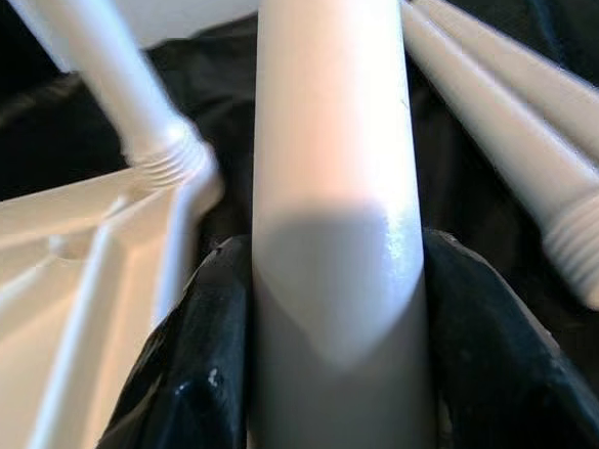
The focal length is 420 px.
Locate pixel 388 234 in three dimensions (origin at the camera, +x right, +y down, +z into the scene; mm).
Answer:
(16, 2, 72)

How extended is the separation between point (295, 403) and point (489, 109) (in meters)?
0.249

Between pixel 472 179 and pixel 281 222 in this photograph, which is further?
pixel 472 179

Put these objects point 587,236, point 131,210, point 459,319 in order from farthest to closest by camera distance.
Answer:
point 131,210, point 587,236, point 459,319

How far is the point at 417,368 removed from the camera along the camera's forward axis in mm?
70

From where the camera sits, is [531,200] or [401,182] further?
[531,200]

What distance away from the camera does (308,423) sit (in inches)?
2.66

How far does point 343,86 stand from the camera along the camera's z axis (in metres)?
0.081

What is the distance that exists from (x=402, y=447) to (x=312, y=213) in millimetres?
41

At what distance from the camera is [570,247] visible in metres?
0.180

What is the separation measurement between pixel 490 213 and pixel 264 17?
0.186m

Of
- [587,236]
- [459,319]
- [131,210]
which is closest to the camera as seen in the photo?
[459,319]

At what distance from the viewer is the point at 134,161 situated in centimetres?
26.3

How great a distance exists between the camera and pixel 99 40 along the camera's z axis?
216 millimetres

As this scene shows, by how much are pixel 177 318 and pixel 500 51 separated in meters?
0.344

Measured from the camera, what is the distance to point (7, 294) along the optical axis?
0.776 ft

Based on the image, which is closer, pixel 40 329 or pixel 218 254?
pixel 218 254

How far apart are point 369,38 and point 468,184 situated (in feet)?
0.615

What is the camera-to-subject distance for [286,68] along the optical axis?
85 mm

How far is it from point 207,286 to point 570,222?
18.1cm

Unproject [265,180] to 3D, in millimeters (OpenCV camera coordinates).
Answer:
(-7, -9, 79)

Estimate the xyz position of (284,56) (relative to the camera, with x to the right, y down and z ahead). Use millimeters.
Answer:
(-3, -36, 86)

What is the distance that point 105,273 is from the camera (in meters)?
0.228
